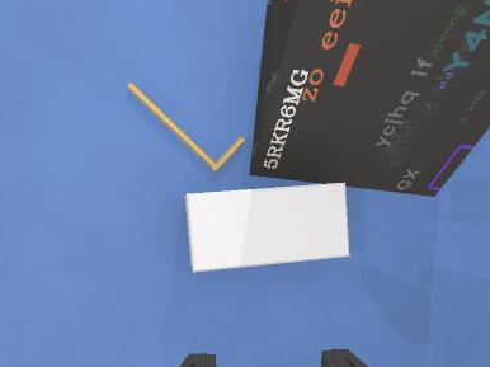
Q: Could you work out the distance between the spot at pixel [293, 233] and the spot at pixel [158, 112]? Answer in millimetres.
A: 121 millimeters.
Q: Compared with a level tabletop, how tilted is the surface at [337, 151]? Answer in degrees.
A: 49 degrees.
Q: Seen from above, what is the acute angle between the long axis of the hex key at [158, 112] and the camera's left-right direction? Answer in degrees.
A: 43 degrees.
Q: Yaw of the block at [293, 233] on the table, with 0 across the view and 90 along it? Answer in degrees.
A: 4 degrees.
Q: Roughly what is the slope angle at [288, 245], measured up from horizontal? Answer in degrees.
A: 0 degrees.
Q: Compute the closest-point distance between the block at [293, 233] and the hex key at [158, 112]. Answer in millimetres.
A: 14 millimeters.
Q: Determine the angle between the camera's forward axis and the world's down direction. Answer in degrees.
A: 10 degrees.
